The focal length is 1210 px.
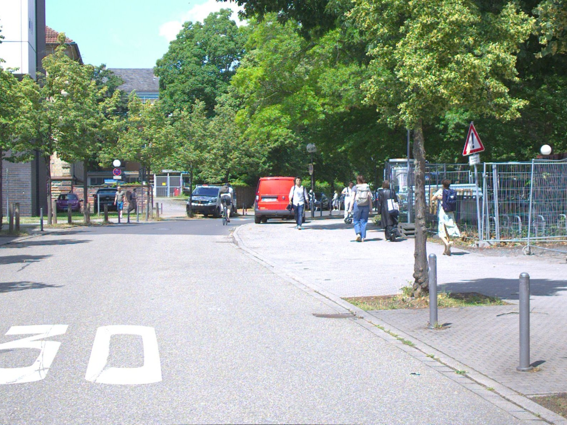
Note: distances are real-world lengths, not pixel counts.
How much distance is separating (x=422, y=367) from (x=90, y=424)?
3.86m

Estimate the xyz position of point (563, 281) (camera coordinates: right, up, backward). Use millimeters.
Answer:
(4298, -1054, -18700)

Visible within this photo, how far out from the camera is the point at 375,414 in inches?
327

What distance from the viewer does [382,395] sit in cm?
903

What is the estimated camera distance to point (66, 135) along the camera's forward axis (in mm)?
46548

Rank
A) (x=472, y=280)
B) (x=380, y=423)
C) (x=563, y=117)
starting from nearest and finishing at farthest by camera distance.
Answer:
(x=380, y=423) → (x=472, y=280) → (x=563, y=117)

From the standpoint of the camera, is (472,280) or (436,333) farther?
(472,280)

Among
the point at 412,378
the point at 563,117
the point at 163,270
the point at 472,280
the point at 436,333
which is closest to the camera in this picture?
the point at 412,378

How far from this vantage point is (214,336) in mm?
12469

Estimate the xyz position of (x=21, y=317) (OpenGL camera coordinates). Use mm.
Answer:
(-3055, -1221, -14102)

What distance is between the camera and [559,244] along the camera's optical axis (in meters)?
29.0

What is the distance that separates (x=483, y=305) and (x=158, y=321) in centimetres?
448

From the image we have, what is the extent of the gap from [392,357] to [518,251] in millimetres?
16713

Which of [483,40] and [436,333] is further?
[483,40]

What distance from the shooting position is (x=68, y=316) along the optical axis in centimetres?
1419

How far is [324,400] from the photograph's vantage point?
29.1 ft

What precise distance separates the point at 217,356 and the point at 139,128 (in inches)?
1689

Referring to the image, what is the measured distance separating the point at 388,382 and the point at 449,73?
558cm

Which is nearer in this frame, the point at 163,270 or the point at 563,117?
the point at 163,270

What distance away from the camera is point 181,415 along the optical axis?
8.04 meters

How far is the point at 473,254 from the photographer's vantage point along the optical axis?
26.4 meters

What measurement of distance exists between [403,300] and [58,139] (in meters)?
32.2

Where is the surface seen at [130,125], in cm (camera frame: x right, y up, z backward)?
(-650, 366, -5151)
